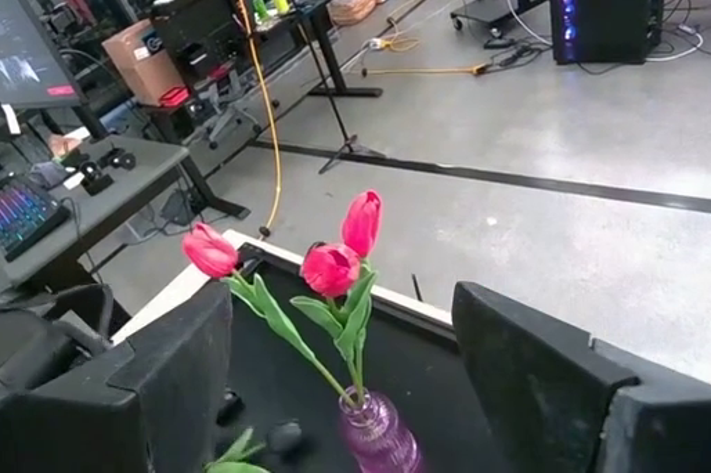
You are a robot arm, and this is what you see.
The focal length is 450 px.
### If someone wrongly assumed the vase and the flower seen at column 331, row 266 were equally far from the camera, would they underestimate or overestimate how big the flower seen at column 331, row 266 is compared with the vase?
overestimate

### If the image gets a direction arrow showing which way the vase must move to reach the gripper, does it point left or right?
left

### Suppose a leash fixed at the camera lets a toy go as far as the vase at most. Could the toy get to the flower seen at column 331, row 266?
yes

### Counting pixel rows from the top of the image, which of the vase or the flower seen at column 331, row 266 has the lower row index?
the flower

